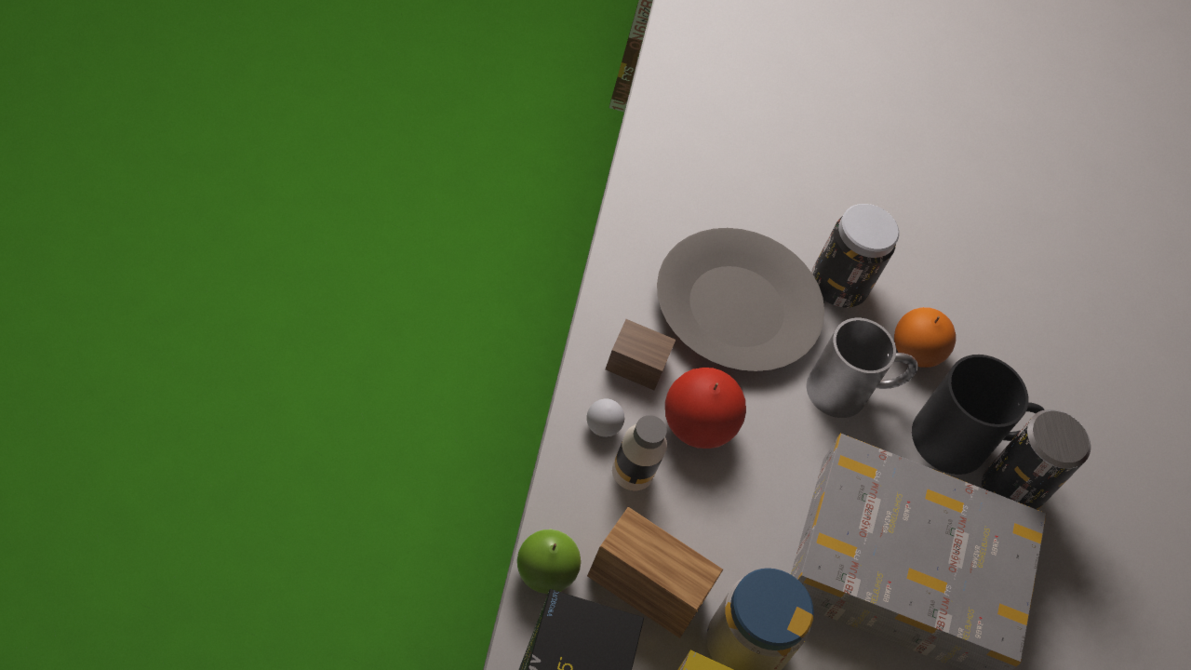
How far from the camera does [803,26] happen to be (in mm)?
1861

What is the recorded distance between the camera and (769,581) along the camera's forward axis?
1318 millimetres

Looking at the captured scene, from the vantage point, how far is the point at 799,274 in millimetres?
1618

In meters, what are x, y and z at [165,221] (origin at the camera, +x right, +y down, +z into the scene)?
(-0.788, -0.209, 2.662)

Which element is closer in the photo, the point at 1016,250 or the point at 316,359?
the point at 1016,250

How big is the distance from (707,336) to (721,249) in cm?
11.6

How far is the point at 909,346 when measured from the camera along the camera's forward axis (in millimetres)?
1563

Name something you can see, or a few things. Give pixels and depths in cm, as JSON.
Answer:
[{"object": "can", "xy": [1038, 459], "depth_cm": 142.2}]

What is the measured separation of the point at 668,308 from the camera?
155.9 centimetres

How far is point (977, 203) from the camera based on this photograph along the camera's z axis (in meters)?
1.748

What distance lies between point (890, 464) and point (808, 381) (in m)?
0.145

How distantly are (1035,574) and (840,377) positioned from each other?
0.270m

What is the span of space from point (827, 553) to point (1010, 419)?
0.266 metres

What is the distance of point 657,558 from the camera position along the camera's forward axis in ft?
4.396

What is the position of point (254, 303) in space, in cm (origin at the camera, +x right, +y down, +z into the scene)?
(-61.0, -5.6, 260.1)

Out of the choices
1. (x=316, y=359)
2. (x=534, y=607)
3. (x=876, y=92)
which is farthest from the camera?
(x=316, y=359)

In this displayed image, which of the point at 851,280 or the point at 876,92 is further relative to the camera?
the point at 876,92

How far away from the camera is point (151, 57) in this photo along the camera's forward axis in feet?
9.396
